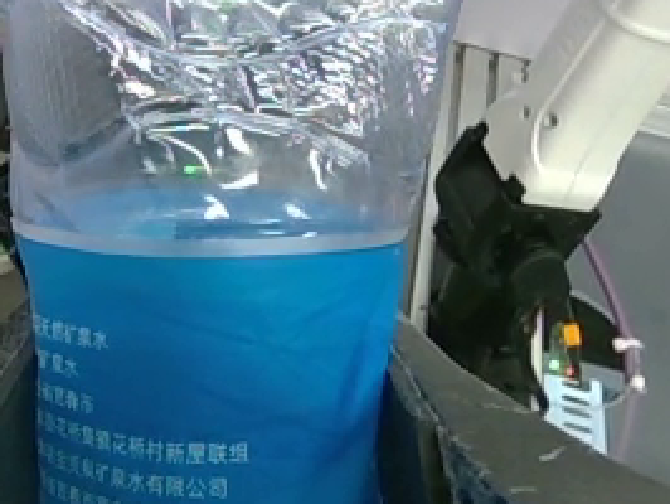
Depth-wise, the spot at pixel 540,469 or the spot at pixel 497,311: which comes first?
The spot at pixel 540,469.

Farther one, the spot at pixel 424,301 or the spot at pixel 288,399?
The spot at pixel 424,301.

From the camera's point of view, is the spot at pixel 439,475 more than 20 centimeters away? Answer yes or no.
No.

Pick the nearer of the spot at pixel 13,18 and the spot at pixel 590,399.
The spot at pixel 13,18.

